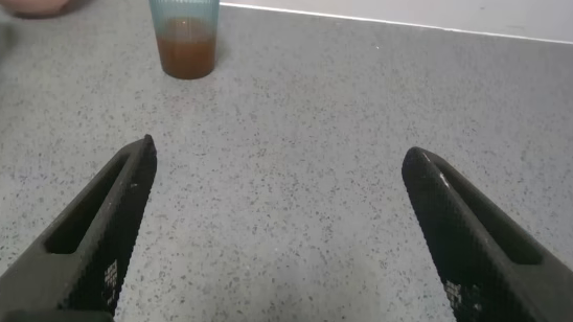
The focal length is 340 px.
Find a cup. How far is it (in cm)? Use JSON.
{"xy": [183, 24], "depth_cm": 38.2}
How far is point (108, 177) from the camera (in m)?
0.10
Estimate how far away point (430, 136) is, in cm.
40.2
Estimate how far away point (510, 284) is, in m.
0.07
